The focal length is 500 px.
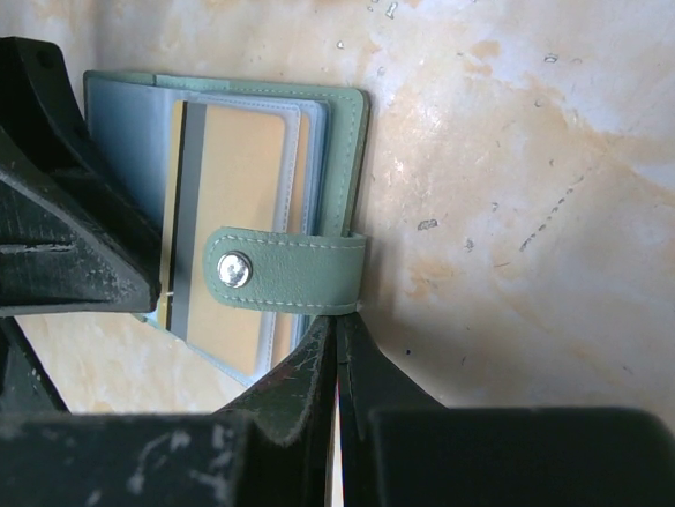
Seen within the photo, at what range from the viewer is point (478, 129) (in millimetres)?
122

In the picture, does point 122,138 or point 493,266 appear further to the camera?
point 122,138

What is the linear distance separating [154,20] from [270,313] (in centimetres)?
13.3

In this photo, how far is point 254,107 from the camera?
0.149 metres

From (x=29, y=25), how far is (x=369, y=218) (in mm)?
250

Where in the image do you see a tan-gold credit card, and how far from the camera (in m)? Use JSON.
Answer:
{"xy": [240, 189], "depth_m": 0.157}

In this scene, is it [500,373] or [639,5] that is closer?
[639,5]

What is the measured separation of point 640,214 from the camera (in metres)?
0.101

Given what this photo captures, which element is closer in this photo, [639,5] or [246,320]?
[639,5]

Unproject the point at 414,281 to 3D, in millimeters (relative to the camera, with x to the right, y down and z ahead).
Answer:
(21, 8, 137)

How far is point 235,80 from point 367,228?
7.3cm

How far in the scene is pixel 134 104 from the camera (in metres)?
0.197

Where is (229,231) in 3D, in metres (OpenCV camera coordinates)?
(-0.029, -0.006, 0.136)

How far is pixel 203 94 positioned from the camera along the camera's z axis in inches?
6.48

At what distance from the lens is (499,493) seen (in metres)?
0.030

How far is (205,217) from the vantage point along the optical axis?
0.170 meters

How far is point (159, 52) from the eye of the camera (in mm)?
202

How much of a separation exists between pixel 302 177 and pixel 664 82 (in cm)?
8.9
